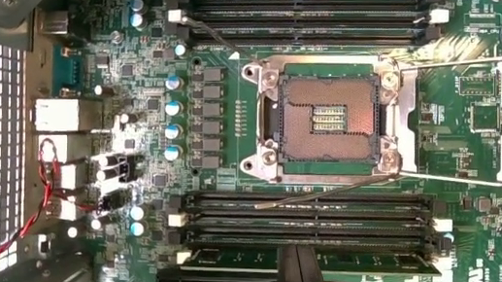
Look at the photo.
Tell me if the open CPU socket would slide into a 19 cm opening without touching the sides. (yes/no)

yes

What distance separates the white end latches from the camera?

approx. 21.2 cm

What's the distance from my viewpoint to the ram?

approx. 20.7 cm

